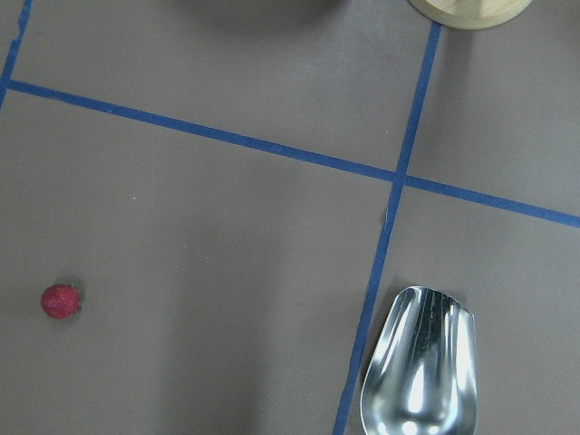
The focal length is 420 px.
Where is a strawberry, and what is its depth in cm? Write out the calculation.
Pixel: (61, 301)
Endpoints: (60, 285), (60, 319)
Span in the image = 319 - 285 = 34 px
True span ~ 3.1 cm
Depth = focal length * true span / span in the image = 420 * 3.1 / 34 = 38.3 cm
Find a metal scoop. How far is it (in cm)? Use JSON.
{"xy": [421, 362], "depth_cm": 36.9}
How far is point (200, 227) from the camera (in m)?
0.401
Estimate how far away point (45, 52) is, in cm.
41.6
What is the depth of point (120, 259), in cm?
40.0
